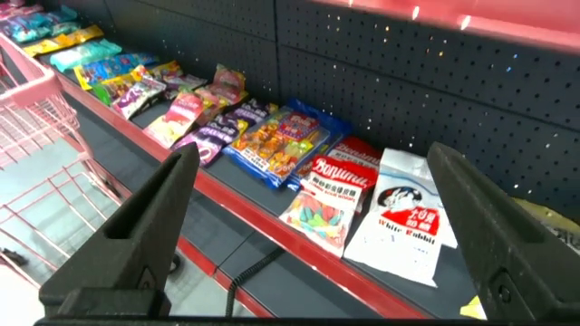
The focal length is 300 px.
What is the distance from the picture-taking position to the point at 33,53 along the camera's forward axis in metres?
1.08

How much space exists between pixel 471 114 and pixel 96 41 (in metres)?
1.32

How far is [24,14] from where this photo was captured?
133.7 centimetres

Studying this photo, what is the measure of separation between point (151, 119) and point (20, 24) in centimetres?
101.8

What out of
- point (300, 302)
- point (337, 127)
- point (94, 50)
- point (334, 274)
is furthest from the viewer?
point (94, 50)

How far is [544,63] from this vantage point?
1.380ft

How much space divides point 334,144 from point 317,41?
0.718 ft

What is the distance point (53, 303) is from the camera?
2.49 inches

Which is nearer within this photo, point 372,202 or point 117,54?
point 372,202

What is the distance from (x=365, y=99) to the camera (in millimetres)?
635

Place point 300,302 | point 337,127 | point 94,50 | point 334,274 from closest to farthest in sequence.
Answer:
1. point 334,274
2. point 337,127
3. point 300,302
4. point 94,50

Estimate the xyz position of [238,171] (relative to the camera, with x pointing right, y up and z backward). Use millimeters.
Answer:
(-108, -19, -624)

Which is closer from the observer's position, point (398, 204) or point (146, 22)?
point (398, 204)

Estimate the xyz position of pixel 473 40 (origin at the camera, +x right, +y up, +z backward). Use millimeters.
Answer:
(276, 185, -454)

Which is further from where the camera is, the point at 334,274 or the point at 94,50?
the point at 94,50

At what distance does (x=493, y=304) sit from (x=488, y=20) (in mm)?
159

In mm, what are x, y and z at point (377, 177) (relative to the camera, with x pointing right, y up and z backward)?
(158, -28, -549)

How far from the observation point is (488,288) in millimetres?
85

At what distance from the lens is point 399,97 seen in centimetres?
58.5

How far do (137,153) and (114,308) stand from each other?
1.39 meters

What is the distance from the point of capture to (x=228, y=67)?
2.802ft

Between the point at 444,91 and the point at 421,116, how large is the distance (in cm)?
6.7

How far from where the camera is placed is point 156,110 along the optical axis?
2.663ft
